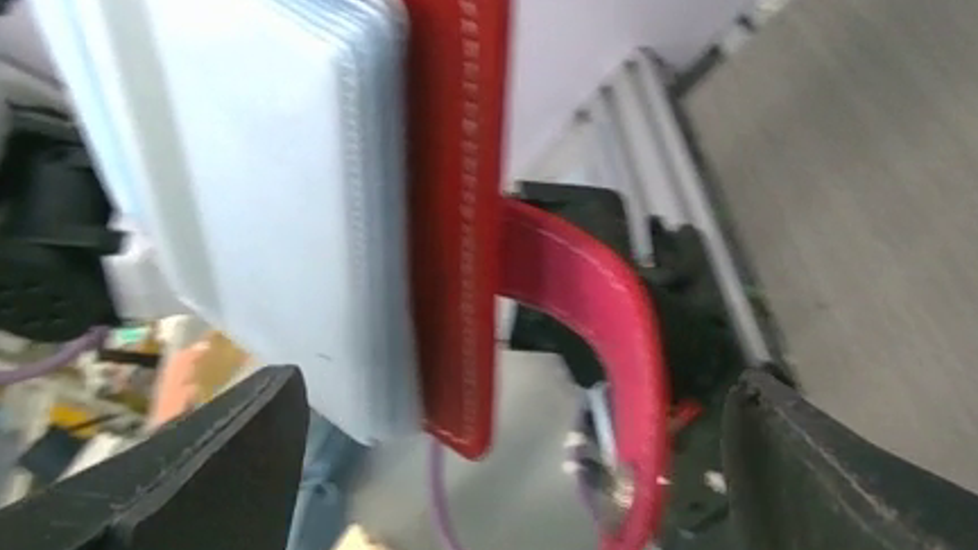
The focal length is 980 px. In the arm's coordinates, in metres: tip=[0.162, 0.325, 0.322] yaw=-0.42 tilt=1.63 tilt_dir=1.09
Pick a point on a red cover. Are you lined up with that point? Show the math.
Red cover: at (542, 263)
Going straight down, the gripper lands at: (507, 388)
Error right in the picture ≈ 0.022 m
Error up in the picture ≈ 0.002 m
Picture right, in the arm's axes = (cos(yaw), sin(yaw)) = (cos(-0.42), sin(-0.42)) = (0.913, -0.408)
Picture up, in the arm's axes = (-sin(yaw), cos(yaw)) = (0.408, 0.913)
Move = error right * picture right + error up * picture up = 0.022 * (0.913, -0.408) + 0.002 * (0.408, 0.913) = (0.021, -0.007) m
Goal = tip + move = (0.162, 0.325) + (0.021, -0.007) = (0.183, 0.318) m
Distance to move = sqrt(0.021^2 + (-0.007)^2) = 0.022 m
Lined up (within 0.02 m)? 0.022 >= 0.02, so no
